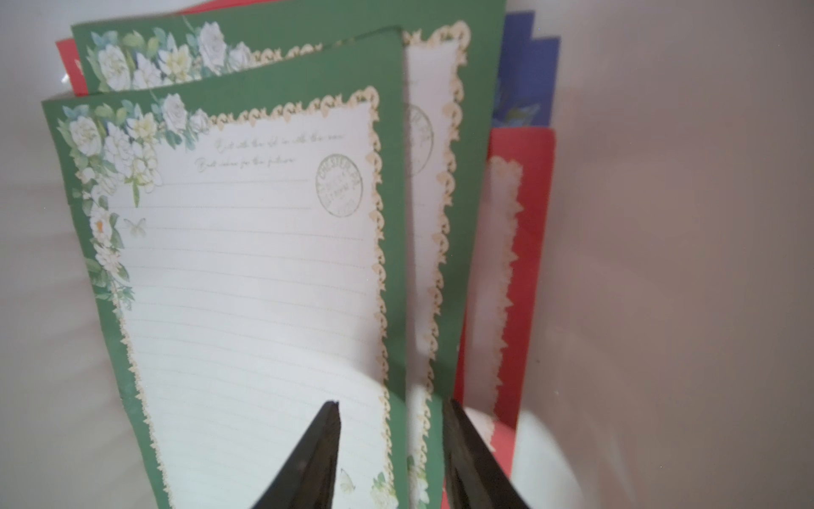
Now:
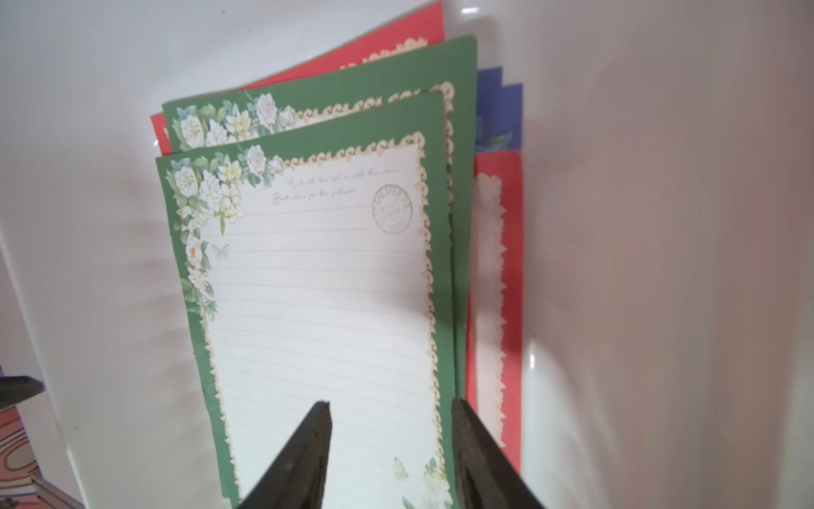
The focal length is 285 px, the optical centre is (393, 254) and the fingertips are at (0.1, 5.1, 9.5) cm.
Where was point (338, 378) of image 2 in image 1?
[279, 380]
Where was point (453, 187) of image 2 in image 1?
[456, 172]
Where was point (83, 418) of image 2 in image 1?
out of view
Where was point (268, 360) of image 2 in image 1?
[197, 360]
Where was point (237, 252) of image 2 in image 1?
[156, 229]
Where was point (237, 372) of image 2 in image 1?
[161, 369]
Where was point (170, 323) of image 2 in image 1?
[80, 315]
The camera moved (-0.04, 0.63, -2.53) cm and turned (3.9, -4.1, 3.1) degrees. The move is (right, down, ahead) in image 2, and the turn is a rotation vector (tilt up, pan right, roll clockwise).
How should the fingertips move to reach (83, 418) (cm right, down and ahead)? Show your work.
Match in image 1: out of view, so can't triangulate
Estimated depth ≈ 15.7 cm
Right of the camera ≈ -17.1 cm
Down from the camera ≈ 8.5 cm
From the fingertips = (right, down, depth) − fingertips = (-17.1, 8.5, 15.7) − (0.1, 5.1, 9.5) = (-17.2, 3.4, 6.2) cm
Would closing now pinch that exact spot? no
